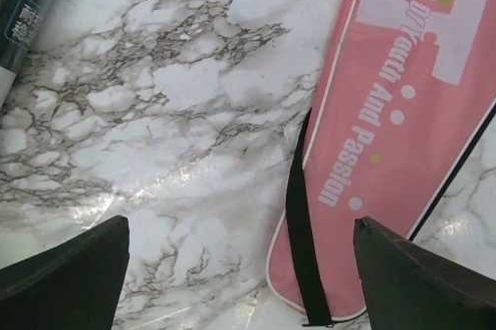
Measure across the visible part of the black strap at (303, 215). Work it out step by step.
Actual size: about 14.3 cm
Endpoints: (296, 149), (316, 325)
Size in pixels = sqrt((316 - 296)^2 + (325 - 149)^2) = 177 px
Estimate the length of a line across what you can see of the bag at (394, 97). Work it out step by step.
Actual size: about 14.4 cm
Endpoints: (328, 55), (472, 147)
Size in pixels = sqrt((472 - 328)^2 + (147 - 55)^2) = 171 px
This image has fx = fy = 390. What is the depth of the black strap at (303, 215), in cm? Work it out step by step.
Depth = focal length * actual size / size in pixels = 390 * 14.3 / 177 = 31.5 cm
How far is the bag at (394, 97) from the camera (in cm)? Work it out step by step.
Depth = focal length * actual size / size in pixels = 390 * 14.4 / 171 = 32.8 cm
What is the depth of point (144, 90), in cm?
34.1
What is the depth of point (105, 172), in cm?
33.8
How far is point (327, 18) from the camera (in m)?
0.35
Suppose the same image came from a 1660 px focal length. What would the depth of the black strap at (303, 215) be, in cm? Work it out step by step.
Depth = focal length * actual size / size in pixels = 1660 * 14.3 / 177 = 134.1 cm
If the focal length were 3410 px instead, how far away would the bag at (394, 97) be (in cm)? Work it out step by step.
Depth = focal length * actual size / size in pixels = 3410 * 14.4 / 171 = 287.2 cm
